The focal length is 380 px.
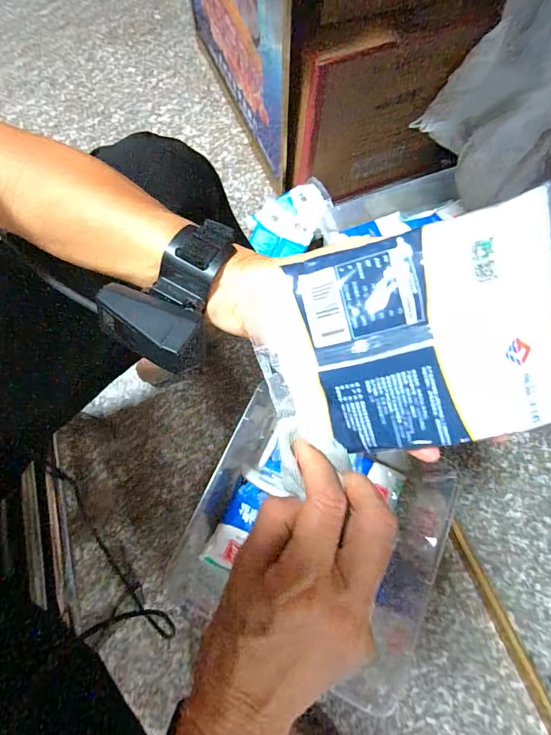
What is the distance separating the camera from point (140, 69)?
0.87 metres

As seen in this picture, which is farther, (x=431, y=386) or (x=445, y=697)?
(x=445, y=697)

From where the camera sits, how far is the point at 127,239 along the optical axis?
23.3cm

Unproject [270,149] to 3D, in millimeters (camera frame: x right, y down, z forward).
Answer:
(-11, -477, 808)

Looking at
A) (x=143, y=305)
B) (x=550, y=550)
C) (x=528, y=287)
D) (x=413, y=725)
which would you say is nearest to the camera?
(x=528, y=287)

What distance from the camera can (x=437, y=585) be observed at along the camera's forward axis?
2.017 feet

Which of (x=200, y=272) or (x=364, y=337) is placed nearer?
(x=364, y=337)

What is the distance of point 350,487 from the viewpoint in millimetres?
208

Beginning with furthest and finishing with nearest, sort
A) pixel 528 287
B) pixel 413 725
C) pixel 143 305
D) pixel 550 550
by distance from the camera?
1. pixel 550 550
2. pixel 413 725
3. pixel 143 305
4. pixel 528 287

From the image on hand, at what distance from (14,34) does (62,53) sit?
0.13 m

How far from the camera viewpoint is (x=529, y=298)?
194 mm

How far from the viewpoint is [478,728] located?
0.56m

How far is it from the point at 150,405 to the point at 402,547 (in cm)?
46.8

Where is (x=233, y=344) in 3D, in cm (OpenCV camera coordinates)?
(-7.8, -4.4, 69.9)

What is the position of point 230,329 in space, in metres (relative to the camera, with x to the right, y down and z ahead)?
(-0.029, -0.025, 0.242)

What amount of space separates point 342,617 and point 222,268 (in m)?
0.19

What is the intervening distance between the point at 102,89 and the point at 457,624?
4.173ft

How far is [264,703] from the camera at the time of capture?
0.18 meters

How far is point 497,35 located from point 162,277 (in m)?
0.65

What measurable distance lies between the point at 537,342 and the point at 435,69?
58.7 cm

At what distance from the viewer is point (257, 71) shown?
63.1 cm

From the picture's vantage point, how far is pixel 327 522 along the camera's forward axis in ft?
0.62

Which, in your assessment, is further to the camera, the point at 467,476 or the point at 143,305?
the point at 467,476
